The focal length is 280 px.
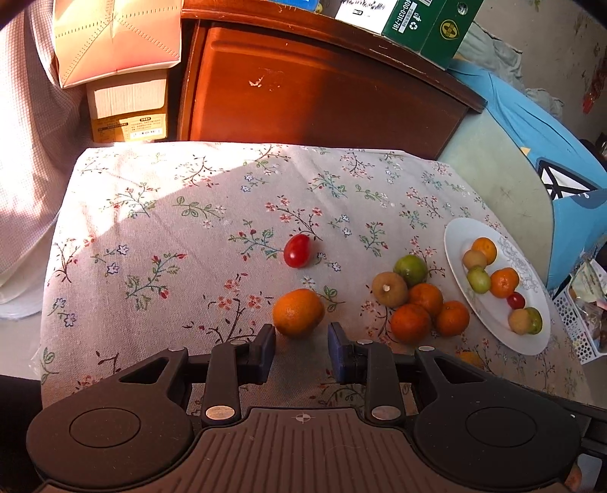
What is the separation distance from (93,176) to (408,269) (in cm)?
29.9

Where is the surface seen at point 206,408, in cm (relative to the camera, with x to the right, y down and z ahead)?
(-2.5, 3.7, 6.2)

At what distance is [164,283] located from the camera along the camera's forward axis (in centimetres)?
17.0

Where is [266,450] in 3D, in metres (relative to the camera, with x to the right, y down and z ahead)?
(-0.008, 0.038, 0.048)

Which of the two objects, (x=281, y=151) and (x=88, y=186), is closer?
(x=88, y=186)

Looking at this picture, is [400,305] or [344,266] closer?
[400,305]

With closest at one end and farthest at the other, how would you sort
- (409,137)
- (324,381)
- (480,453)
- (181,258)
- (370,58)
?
(480,453), (324,381), (181,258), (370,58), (409,137)

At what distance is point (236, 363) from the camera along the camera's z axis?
8.7cm

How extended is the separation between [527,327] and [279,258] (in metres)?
0.27

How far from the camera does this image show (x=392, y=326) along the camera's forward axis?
7.90 inches

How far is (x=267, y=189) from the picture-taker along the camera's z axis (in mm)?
268

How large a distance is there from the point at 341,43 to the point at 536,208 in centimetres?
37.7

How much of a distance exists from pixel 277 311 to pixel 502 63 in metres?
1.03

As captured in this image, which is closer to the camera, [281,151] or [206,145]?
[206,145]

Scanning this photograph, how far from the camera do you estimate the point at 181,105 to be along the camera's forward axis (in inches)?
10.43

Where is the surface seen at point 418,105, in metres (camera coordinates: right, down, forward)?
(0.172, -0.237, 0.356)

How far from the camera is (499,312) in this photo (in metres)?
0.26

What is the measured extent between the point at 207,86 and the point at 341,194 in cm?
19.1

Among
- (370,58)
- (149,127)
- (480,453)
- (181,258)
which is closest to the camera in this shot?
(480,453)

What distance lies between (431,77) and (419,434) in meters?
0.41

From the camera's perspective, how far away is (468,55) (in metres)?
0.47

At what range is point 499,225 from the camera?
0.38m

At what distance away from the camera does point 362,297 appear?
221 millimetres
